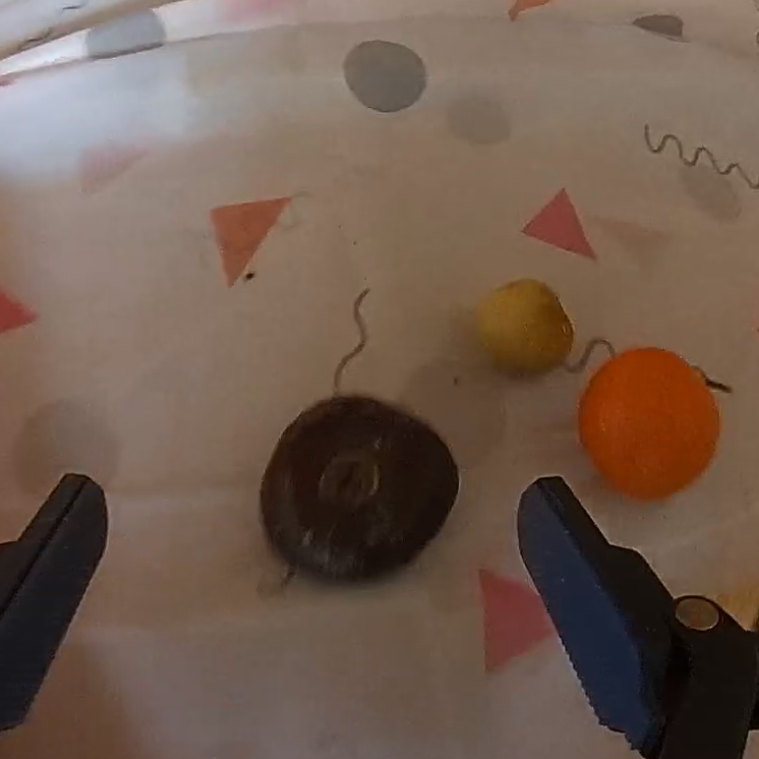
true width of the dark brown fruit: 1.6 inches
